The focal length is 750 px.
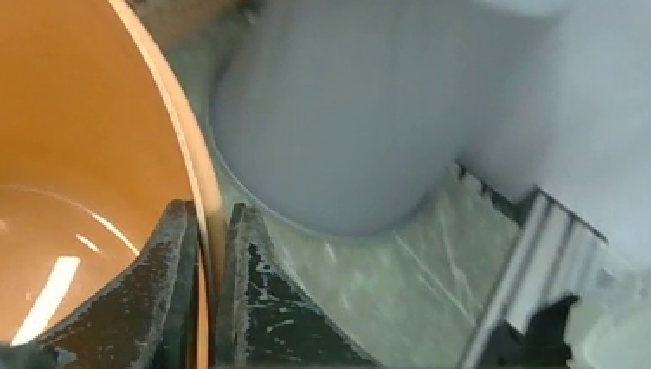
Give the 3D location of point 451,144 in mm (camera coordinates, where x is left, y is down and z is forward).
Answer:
(-105, -35, 651)

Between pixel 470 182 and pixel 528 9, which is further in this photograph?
pixel 470 182

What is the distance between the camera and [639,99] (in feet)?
2.43

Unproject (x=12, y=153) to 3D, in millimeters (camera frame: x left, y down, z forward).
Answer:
(92, -9, 212)

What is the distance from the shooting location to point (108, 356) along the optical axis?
7.6cm

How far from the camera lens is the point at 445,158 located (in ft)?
2.21

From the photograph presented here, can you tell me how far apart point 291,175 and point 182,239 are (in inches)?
21.23

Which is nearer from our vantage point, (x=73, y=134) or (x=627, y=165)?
(x=73, y=134)

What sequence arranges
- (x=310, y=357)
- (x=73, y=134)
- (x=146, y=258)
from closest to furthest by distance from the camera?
(x=310, y=357) < (x=146, y=258) < (x=73, y=134)

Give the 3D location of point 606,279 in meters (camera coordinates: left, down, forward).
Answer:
(-0.292, 0.098, 0.821)

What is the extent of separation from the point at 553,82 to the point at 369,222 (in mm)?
245

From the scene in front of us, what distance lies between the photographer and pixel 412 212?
0.75 meters

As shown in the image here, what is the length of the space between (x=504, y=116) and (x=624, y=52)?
0.14 m

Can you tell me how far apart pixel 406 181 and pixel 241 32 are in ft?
0.85

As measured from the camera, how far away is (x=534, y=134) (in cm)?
82.0

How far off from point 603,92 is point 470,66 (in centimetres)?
24.3

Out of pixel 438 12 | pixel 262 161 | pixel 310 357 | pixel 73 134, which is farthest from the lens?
pixel 262 161

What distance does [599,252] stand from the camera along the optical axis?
0.84m

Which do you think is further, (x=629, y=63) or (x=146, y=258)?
(x=629, y=63)

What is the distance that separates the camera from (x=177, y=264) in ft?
0.35

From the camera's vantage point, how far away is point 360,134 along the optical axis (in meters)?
0.61

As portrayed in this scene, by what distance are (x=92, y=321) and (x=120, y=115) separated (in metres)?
0.11

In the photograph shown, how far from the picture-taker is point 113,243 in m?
0.21
